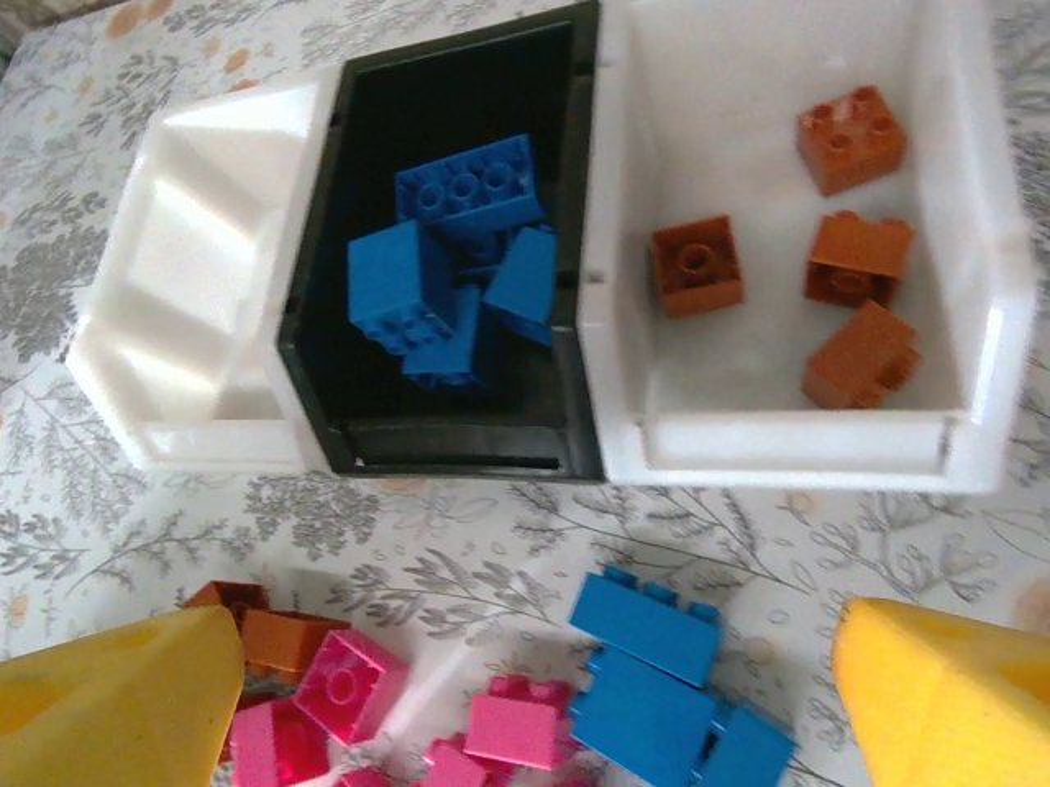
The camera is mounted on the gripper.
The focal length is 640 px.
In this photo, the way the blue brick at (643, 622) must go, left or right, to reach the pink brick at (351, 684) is left.
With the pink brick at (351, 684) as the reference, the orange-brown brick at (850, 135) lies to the right in the picture.
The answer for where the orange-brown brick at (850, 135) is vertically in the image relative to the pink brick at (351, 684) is up.
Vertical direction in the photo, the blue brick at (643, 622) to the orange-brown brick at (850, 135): up.
